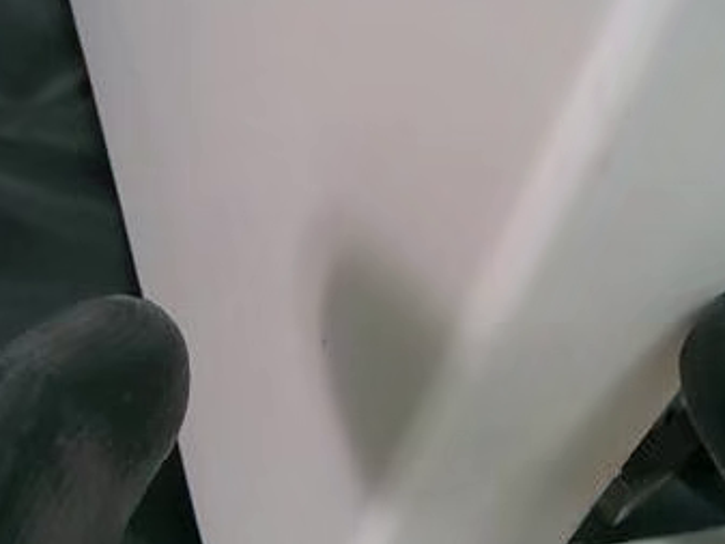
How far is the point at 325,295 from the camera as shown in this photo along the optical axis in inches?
5.08

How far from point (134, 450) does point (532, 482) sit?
5.2 centimetres

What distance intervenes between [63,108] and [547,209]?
0.312 m

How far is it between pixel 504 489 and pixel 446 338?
2.6 cm

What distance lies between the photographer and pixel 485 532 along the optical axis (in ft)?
0.389

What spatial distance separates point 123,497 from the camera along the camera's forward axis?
0.085 meters

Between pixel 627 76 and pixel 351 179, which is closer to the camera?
pixel 627 76

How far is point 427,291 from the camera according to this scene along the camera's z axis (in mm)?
102

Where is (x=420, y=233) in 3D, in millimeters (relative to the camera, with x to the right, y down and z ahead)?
(7, -4, 104)

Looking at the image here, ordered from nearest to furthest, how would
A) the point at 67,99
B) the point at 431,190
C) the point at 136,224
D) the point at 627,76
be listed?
the point at 627,76
the point at 431,190
the point at 136,224
the point at 67,99

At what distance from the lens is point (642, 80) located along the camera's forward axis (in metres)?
0.077

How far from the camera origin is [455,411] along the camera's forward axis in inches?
3.99

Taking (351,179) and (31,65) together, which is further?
(31,65)

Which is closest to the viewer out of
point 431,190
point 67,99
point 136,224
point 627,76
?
point 627,76

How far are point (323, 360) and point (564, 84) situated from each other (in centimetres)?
6.4

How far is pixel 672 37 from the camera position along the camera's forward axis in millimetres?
75

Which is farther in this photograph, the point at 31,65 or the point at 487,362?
the point at 31,65

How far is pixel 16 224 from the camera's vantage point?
11.73 inches

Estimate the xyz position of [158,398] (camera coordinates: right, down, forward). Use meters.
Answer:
(-0.022, 0.013, 0.092)

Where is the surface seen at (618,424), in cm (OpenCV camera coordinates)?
(3.2, 1.9, 10.8)

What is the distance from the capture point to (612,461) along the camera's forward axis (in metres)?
0.114

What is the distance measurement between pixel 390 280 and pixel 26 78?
1.008ft

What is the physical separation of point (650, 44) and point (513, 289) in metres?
0.028
